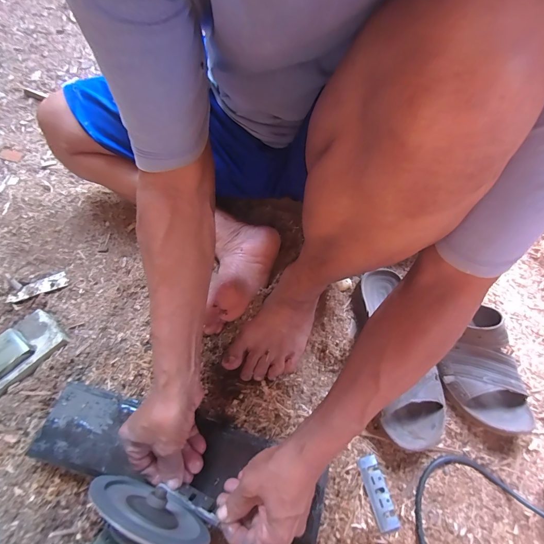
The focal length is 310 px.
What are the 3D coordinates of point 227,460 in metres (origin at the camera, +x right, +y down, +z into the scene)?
(-0.057, 0.244, 0.395)

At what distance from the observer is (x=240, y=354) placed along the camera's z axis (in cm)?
48.3

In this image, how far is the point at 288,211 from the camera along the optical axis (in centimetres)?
64.4

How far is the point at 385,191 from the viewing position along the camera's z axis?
0.644ft

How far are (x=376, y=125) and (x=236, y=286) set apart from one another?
340 millimetres

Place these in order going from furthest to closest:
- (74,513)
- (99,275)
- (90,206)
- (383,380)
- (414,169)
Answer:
1. (90,206)
2. (99,275)
3. (74,513)
4. (383,380)
5. (414,169)

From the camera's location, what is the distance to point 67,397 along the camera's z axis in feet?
1.402

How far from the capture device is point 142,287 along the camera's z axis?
0.551 m

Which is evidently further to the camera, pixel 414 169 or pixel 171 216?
pixel 171 216

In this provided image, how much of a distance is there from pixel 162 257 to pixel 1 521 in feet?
1.353

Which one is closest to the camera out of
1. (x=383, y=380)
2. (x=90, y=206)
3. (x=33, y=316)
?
(x=383, y=380)

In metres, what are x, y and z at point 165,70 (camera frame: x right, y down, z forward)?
(-0.079, -0.150, 0.233)

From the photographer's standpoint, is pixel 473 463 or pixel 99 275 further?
pixel 99 275

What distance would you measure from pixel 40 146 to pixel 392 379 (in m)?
0.870

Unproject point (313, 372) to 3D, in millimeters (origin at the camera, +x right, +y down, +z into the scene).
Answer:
(68, 163, 490)

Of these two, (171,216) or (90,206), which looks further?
(90,206)

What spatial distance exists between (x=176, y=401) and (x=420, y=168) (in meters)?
0.316

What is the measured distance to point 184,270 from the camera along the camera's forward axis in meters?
0.343

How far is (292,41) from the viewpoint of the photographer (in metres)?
0.216

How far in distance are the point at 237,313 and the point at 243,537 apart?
27.4 cm

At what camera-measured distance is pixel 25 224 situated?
623mm

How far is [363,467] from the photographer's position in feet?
1.380

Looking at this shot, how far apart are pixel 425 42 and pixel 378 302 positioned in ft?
1.437
